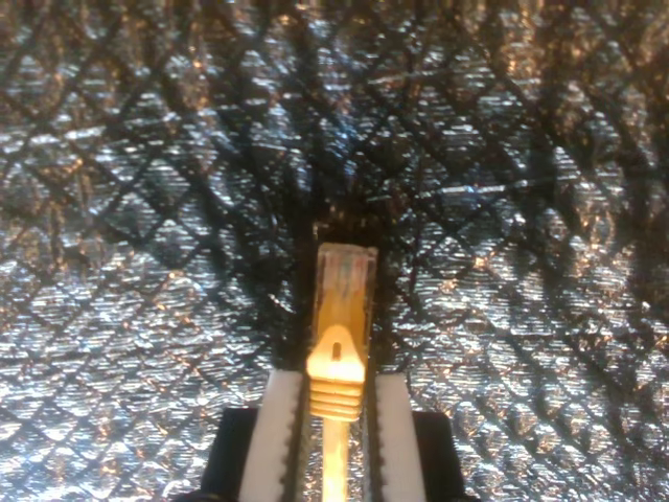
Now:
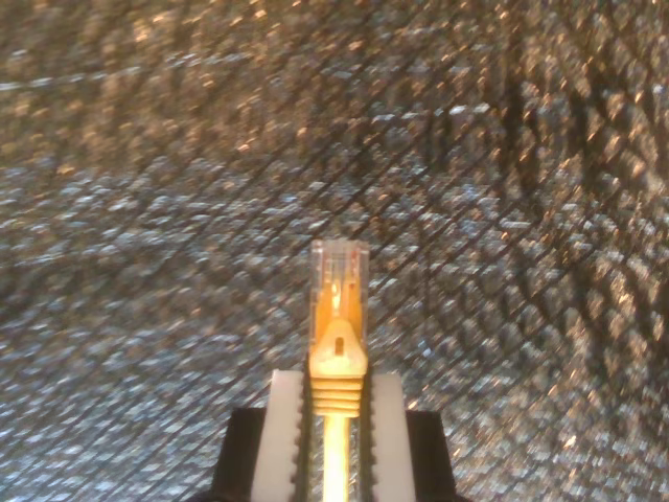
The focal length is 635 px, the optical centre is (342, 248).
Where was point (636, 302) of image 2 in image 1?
out of view
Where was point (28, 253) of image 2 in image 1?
out of view
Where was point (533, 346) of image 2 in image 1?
[547, 464]
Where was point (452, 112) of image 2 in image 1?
[445, 198]
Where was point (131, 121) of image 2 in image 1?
out of view
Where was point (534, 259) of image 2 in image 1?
[556, 373]
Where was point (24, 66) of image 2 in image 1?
out of view
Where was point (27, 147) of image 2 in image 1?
out of view
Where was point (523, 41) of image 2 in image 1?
[560, 90]
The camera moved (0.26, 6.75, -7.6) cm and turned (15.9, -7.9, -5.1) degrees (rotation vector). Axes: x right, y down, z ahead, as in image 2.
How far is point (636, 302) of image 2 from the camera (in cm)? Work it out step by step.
Match in image 1: out of view, so can't triangulate
Estimated depth ≈ 19.9 cm
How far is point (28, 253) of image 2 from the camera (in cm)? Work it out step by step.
Match in image 1: out of view, so can't triangulate
Estimated depth ≈ 21.7 cm
